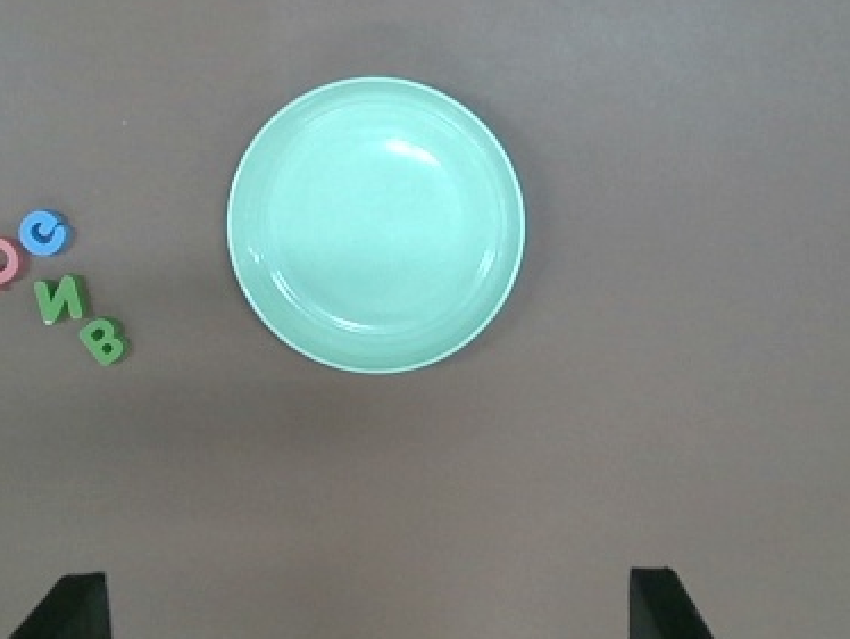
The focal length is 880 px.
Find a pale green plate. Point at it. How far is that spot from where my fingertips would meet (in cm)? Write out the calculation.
Where the fingertips would meet: pixel (370, 585), depth ≈ 16.4 cm
Pale green plate: pixel (373, 228), depth ≈ 60.6 cm
Forward = object depth − fingertip depth = 60.6 − 16.4 = 44.2 cm
Right of the fingertips ≈ -2.6 cm
Down from the fingertips ≈ -8.5 cm
Total distance = √(forward² + right² + down²) = √(44.2² + (-2.6)² + (-8.5)²) = 45.1 cm
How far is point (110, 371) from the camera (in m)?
0.63
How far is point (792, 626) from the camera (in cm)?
64.1
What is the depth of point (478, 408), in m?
0.62
